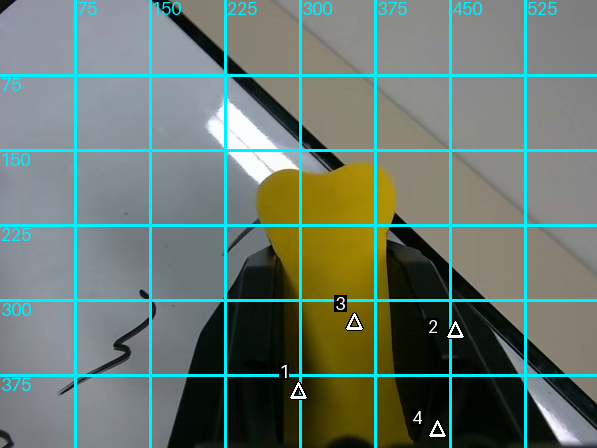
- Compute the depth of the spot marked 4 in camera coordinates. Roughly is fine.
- 7 cm
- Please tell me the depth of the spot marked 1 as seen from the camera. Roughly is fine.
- 8 cm
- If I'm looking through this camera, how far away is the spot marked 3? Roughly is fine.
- 8 cm
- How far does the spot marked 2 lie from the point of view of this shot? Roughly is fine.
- 6 cm
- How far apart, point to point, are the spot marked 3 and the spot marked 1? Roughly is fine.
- 2 cm
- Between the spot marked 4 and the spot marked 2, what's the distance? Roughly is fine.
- 2 cm
